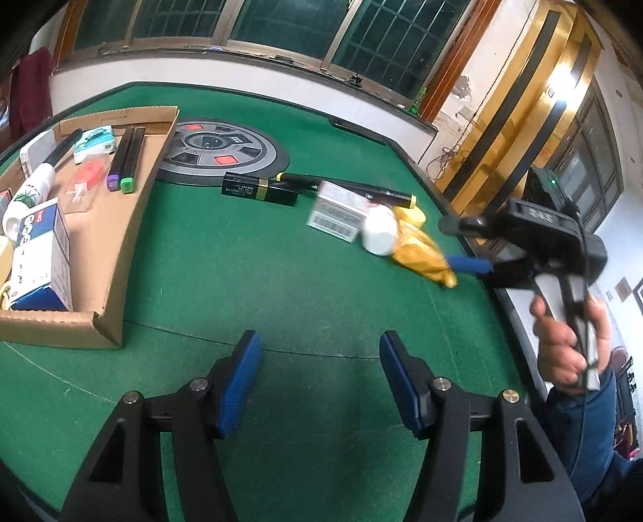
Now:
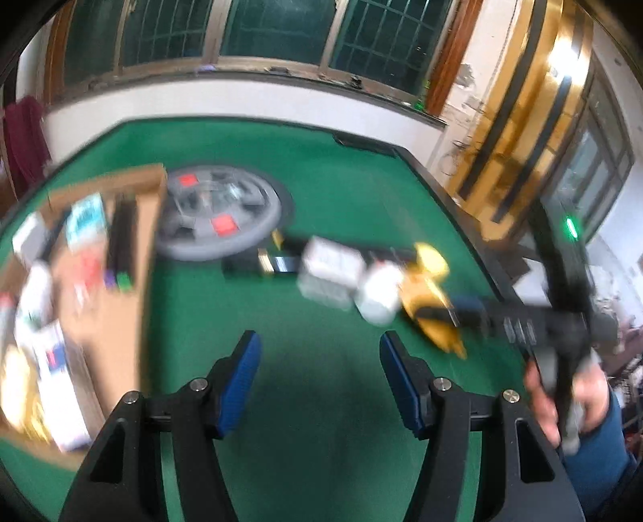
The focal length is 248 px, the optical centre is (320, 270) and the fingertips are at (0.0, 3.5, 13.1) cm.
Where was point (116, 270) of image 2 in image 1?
[121, 175]
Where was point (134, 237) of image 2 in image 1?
[140, 157]
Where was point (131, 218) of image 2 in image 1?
[140, 141]
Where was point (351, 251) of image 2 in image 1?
[346, 187]
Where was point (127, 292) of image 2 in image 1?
[126, 194]
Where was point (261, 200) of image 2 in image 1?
[259, 147]
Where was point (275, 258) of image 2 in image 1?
[273, 186]
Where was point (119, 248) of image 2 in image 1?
[126, 160]
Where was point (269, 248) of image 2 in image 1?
[269, 178]
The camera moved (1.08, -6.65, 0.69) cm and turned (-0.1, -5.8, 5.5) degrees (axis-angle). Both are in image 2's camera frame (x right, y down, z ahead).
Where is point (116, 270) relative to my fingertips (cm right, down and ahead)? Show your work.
Same point in image 1: (121, 175)
Lens distortion: too large to triangulate
Depth ≈ 15.5 cm
Right of the camera ≈ -17.1 cm
Down from the camera ≈ 0.0 cm
From the fingertips = (right, down, depth) - fingertips = (-17.1, 0.0, 15.5) - (0.0, 3.5, 13.1) = (-17.1, -3.5, 2.4) cm
Between the fingers? no
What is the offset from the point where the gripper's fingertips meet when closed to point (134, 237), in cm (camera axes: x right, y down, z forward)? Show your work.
Same point in image 1: (140, 157)
Lens distortion: too large to triangulate
Depth ≈ 19.8 cm
Right of the camera ≈ -19.0 cm
Down from the camera ≈ -3.3 cm
From the fingertips = (right, down, depth) - fingertips = (-19.0, -3.3, 19.8) - (0.0, 3.5, 13.1) = (-19.0, -6.8, 6.7) cm
Between the fingers? no
